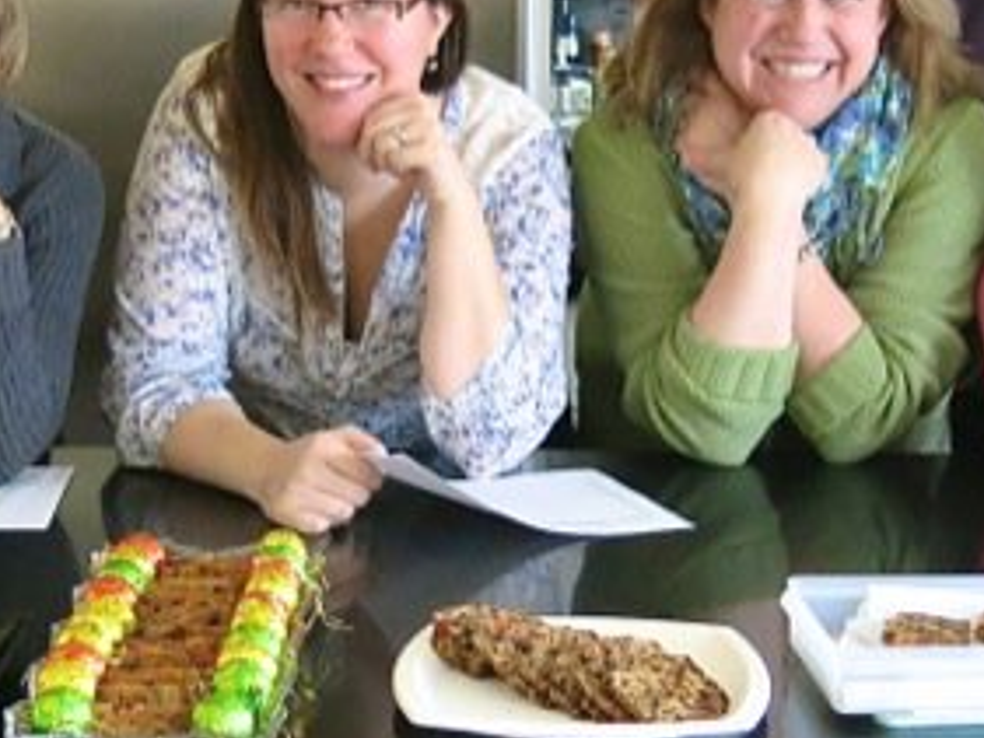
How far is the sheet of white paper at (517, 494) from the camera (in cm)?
166.9
